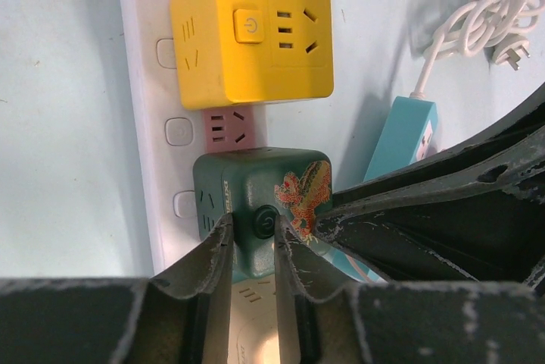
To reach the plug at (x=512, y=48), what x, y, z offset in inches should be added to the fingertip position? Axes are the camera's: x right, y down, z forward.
(11.4, -6.7, 8.6)
